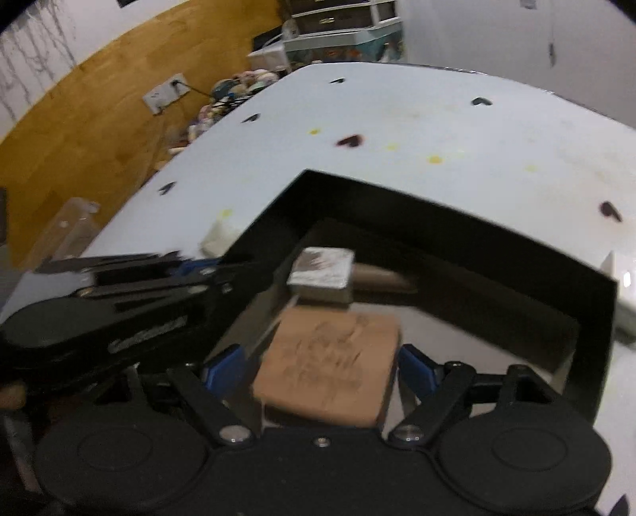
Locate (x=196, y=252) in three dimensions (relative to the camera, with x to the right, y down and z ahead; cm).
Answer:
(-13.1, -2.3, 28.1)

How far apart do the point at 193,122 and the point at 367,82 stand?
80.1 centimetres

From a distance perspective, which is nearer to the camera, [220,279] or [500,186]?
[220,279]

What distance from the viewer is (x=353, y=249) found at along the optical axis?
20.9 centimetres

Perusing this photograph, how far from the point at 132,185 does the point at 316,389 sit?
43.16 inches

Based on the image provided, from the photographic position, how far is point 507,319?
0.16 m

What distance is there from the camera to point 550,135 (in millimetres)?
250

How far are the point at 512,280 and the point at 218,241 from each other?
0.24 meters

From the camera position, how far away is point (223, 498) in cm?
3.7

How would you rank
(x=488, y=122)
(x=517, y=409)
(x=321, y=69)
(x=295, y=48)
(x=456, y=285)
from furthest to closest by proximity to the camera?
(x=295, y=48), (x=321, y=69), (x=488, y=122), (x=456, y=285), (x=517, y=409)

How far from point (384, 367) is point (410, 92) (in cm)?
40.6

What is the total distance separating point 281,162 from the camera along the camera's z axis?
33.3cm

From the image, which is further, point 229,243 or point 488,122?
point 488,122

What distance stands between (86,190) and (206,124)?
485mm

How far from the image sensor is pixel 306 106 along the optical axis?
41.2cm

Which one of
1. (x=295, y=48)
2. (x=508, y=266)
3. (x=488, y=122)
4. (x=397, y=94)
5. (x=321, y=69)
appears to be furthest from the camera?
(x=295, y=48)

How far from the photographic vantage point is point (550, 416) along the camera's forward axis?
50 millimetres

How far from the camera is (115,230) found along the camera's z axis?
1.221 feet

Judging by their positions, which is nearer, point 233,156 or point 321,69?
point 233,156

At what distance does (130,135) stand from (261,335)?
1.02 metres

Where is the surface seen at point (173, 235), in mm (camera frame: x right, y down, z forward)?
(-175, -45, 310)

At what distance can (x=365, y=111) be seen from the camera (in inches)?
14.02

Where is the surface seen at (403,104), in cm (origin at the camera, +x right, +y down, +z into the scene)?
(10.7, -23.5, 34.8)
